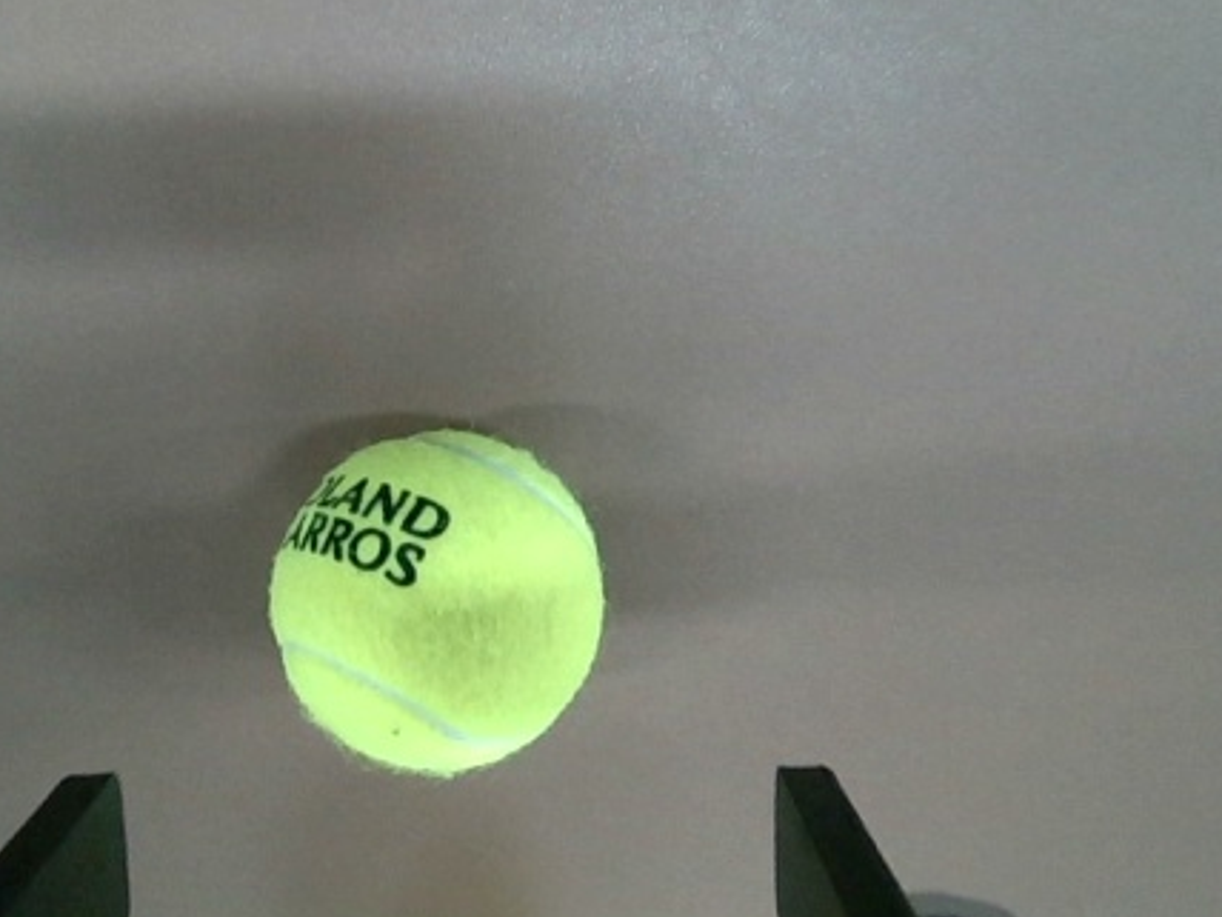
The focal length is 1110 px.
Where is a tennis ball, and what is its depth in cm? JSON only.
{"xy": [438, 598], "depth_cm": 20.2}
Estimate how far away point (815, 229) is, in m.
0.24
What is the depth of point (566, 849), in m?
0.28
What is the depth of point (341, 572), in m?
0.21
